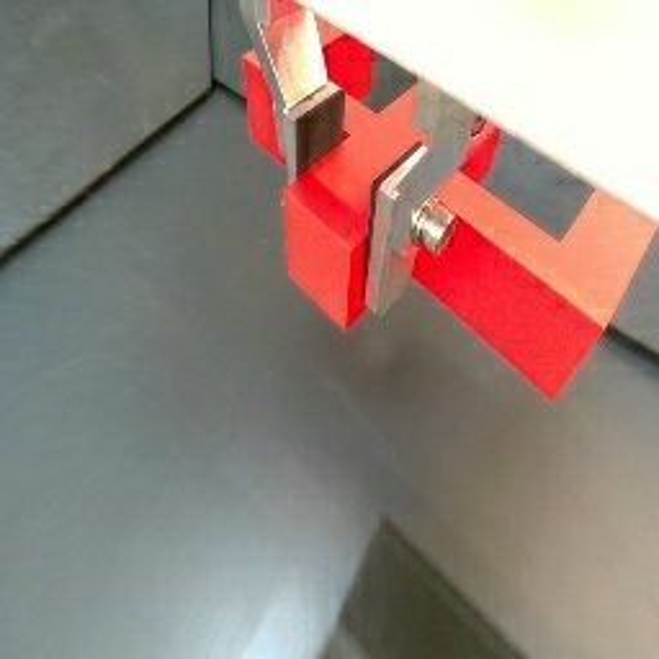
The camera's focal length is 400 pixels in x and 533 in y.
[INFO] distant one of the spot at pixel 65,513, the spot at pixel 55,287: the spot at pixel 55,287
[INFO] distant one of the spot at pixel 462,472, the spot at pixel 266,343: the spot at pixel 266,343
[INFO] camera range to the spot at pixel 621,467: 189 mm
[INFO] distance the spot at pixel 55,287 to the spot at pixel 266,343: 146 mm
[INFO] the spot at pixel 106,408 depth estimate: 217 mm
[INFO] distance camera to the spot at pixel 207,413: 212 mm
